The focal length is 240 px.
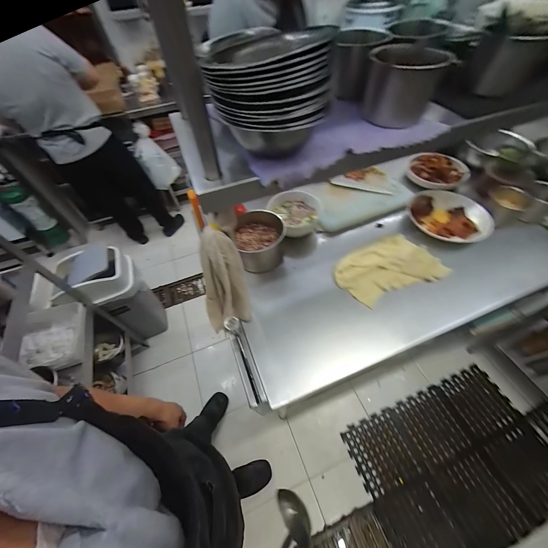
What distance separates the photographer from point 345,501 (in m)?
1.077

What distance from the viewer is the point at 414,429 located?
47.84 inches

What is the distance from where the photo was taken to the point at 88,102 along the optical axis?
1220 mm

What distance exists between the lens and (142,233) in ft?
6.409

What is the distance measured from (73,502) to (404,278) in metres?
0.808

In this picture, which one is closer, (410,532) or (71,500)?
(71,500)

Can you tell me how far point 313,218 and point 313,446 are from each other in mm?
1116

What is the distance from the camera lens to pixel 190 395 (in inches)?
53.36

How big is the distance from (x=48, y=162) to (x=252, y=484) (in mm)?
2091

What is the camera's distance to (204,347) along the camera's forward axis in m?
1.497

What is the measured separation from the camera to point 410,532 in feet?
3.289

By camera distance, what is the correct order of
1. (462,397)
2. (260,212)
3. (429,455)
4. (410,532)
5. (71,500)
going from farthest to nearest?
(462,397), (429,455), (410,532), (260,212), (71,500)

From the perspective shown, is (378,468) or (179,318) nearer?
(378,468)

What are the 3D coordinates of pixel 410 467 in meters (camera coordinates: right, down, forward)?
(0.648, 0.916, 1.130)

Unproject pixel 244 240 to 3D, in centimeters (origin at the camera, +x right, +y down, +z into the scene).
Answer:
(-9.3, -10.5, 74.9)

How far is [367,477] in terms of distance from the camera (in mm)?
1115

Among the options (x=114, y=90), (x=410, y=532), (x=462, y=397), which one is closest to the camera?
(x=410, y=532)

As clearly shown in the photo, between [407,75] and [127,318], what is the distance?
1.459m

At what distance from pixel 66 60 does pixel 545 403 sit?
2773mm

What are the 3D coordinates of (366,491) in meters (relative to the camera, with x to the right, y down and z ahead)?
(0.423, 0.994, 1.091)

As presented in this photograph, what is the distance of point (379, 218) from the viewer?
2.987 feet

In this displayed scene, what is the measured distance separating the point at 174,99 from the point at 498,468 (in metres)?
2.596

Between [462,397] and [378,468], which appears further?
[462,397]
